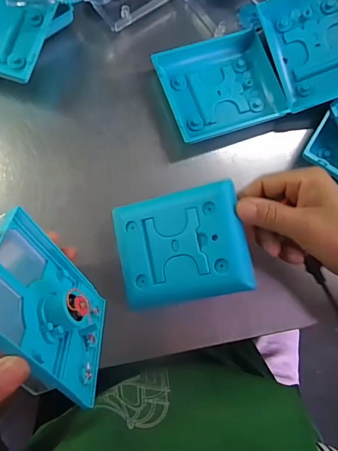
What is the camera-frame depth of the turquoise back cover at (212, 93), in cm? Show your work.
Edges: (168, 102), (272, 67)
Real size across the view ≈ 10.9 cm
Size in the image = √((272 − 168)² + (102 − 67)²) = 110 px
Focal length ≈ 380 px
Distance from the camera = focal length × real size ÷ size in the image = 380 × 10.9 ÷ 110 = 37.7 cm
